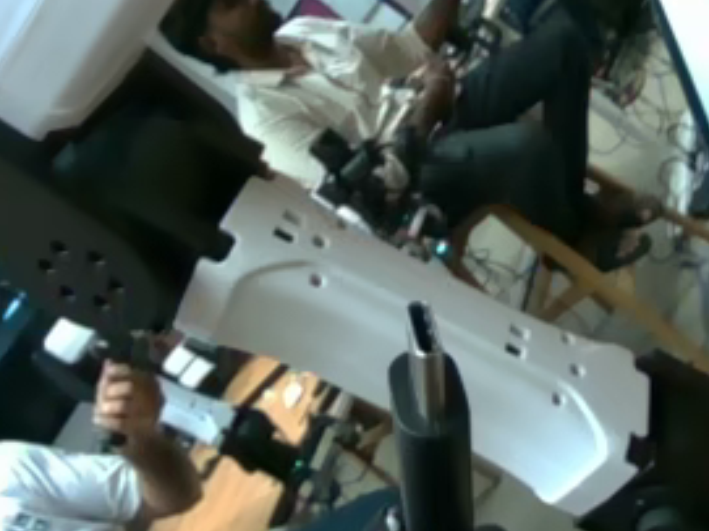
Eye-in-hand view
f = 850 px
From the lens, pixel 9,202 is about 31.0 cm away.
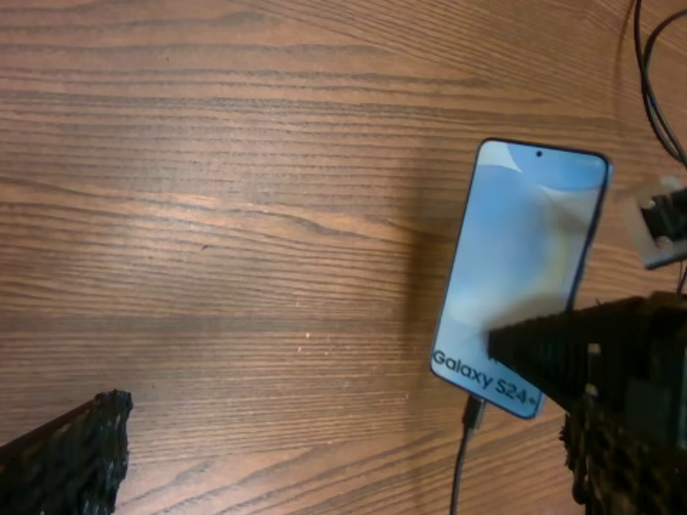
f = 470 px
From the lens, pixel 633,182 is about 46.0 cm away.
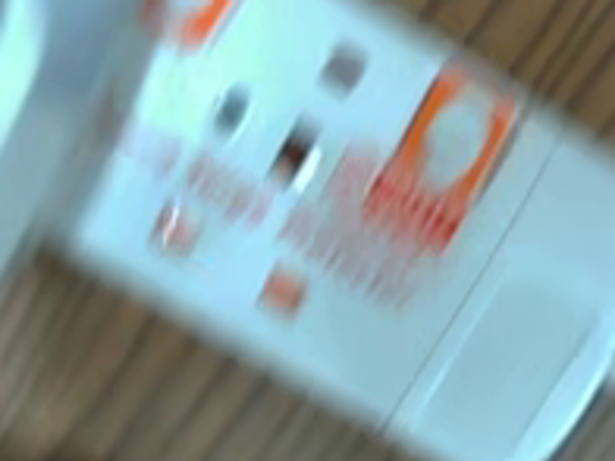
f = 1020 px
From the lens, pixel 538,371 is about 18.9 cm away.
